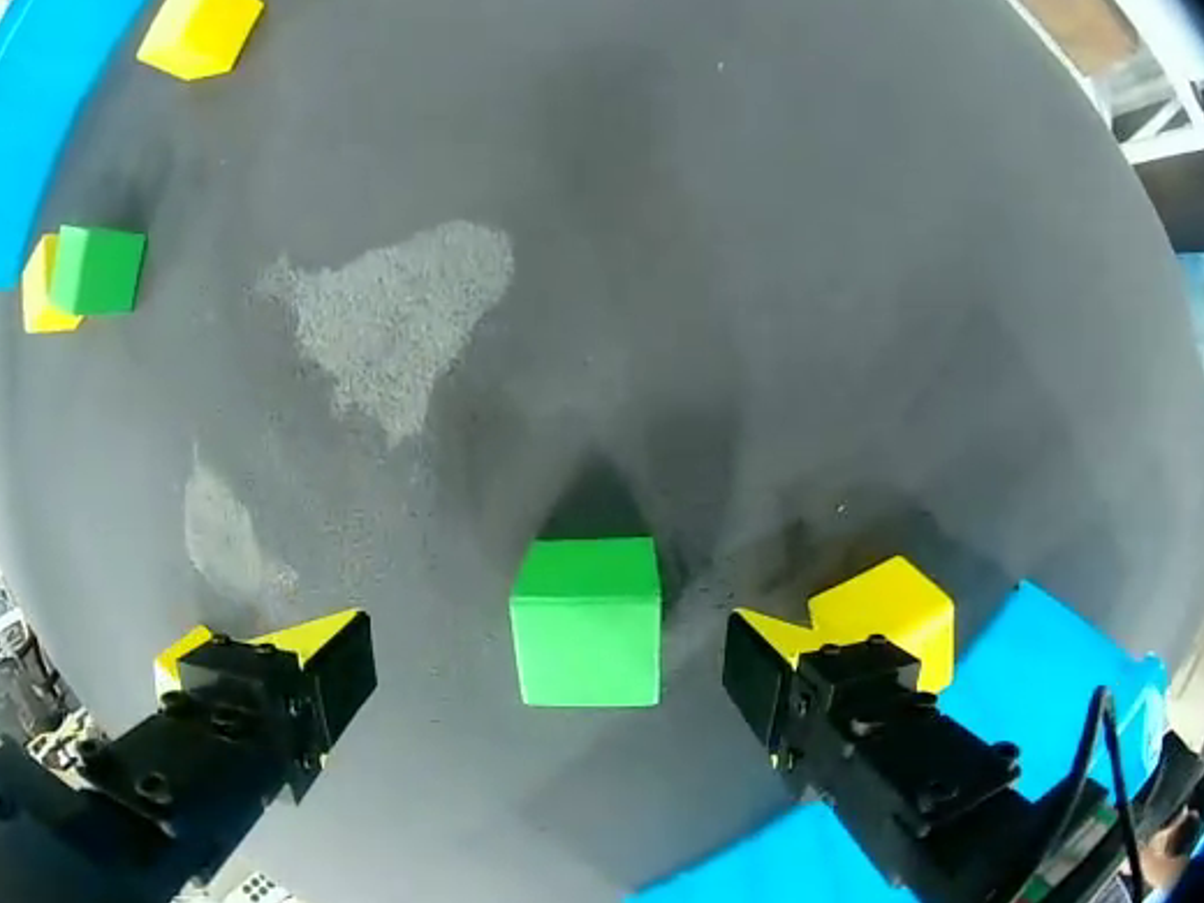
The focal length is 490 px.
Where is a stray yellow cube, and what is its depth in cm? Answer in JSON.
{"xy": [885, 600], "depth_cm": 9.3}
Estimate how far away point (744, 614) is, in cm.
10.1
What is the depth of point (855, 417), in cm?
10.0
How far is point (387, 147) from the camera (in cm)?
10.0
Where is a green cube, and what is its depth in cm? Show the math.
Location: (586, 619)
Opposite edges: (510, 621), (661, 621)
Apparent span = 661 − 510 = 151 px
Real span ≈ 2.9 cm
Distance = focal length × real span / apparent span = 490 × 2.9 / 151 = 9.4 cm
